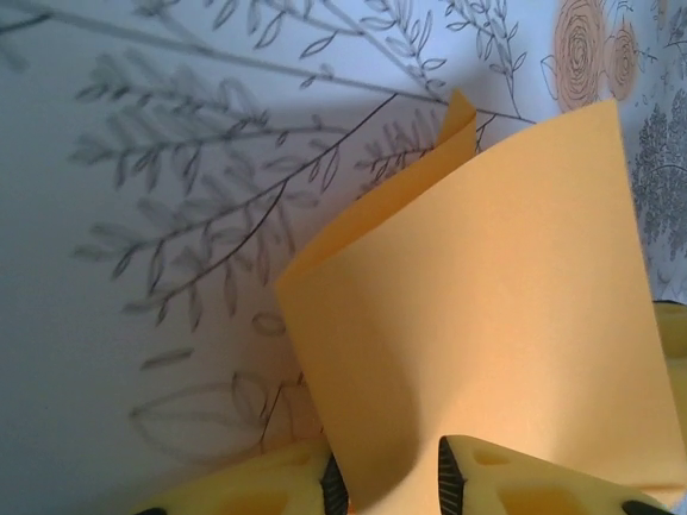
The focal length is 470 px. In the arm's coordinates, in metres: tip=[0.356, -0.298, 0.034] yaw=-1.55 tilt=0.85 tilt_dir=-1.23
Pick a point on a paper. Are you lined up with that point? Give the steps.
Paper: pixel (435, 327)
Spot straight below the gripper: (393, 455)
Offset right in the image: about 0.013 m
Offset up in the image: about 0.024 m
Image right, in the arm's axes = (cos(yaw), sin(yaw)) = (cos(-1.55), sin(-1.55)) = (0.021, -1.000)
Image up, in the arm's axes = (-sin(yaw), cos(yaw)) = (1.000, 0.021)
Move = offset right * image right + offset up * image up = 0.013 * (0.021, -1.000) + 0.024 * (1.000, 0.021) = (0.024, -0.012) m
New position = tip + move = (0.356, -0.298) + (0.024, -0.012) = (0.380, -0.310) m
Distance to move = sqrt(0.024^2 + (-0.012)^2) = 0.027 m
Lined up (within 0.02 m)? 0.027 >= 0.02, so no
